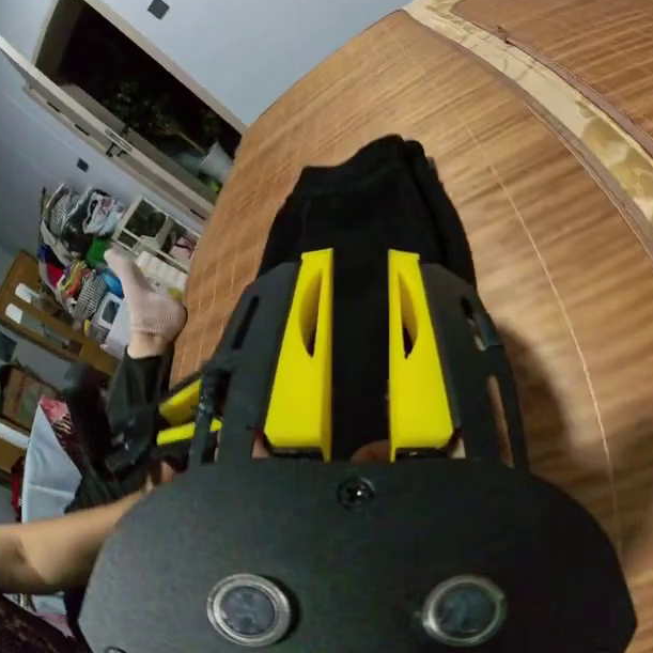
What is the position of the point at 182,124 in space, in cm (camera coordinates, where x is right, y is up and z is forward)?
(-162.1, 203.5, 252.8)

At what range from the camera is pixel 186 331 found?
60.5 centimetres

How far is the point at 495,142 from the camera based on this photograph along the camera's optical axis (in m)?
0.23

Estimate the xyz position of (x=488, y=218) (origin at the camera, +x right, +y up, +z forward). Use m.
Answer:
(0.139, 0.089, 0.219)

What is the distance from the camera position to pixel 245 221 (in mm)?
605

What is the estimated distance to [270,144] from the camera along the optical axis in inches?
28.79

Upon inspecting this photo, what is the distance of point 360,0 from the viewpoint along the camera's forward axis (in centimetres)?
82.9

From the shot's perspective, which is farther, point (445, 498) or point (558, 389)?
point (558, 389)

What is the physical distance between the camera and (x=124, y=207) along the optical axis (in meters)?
2.12

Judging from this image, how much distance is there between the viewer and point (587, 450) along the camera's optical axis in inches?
4.96

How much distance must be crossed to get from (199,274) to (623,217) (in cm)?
75.1

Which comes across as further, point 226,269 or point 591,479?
point 226,269

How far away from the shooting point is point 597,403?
0.13 m

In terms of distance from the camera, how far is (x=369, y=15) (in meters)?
0.89

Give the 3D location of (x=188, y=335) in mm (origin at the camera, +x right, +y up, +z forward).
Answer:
(-284, -24, 592)

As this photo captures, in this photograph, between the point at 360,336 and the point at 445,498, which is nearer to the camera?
the point at 445,498

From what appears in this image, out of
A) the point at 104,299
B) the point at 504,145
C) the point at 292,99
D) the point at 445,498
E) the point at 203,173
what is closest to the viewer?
the point at 445,498

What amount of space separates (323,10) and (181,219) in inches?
80.80

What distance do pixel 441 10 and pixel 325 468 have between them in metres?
0.93

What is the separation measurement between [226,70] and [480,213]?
1830 mm

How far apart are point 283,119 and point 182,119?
2.68m

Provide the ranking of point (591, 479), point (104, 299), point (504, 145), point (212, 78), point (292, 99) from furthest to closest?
point (104, 299) > point (212, 78) > point (292, 99) > point (504, 145) > point (591, 479)

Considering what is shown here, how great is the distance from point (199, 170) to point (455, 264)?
3.42 m
